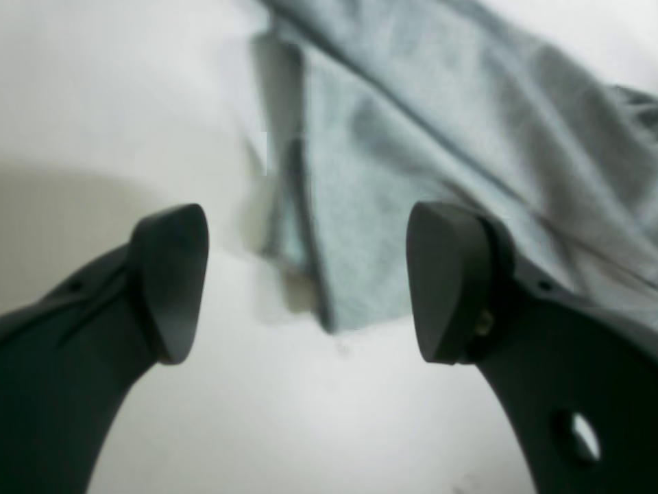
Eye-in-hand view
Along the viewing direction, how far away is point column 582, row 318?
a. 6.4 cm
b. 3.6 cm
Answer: a
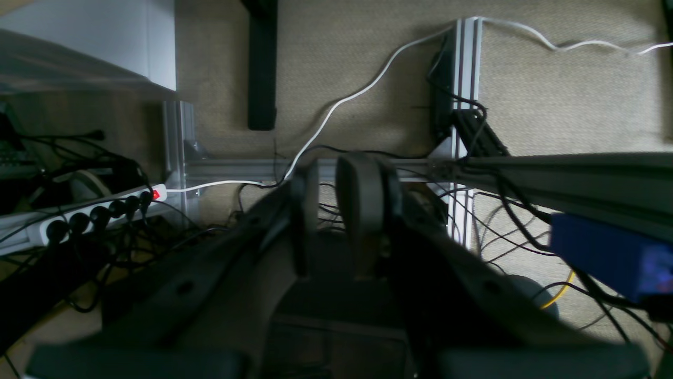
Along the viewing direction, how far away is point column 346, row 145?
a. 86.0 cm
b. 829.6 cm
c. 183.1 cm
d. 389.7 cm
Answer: a
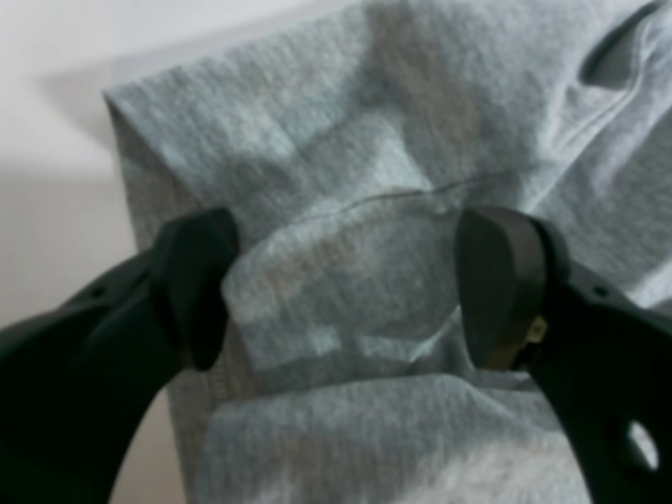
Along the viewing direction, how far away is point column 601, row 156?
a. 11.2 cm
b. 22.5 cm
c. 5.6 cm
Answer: a
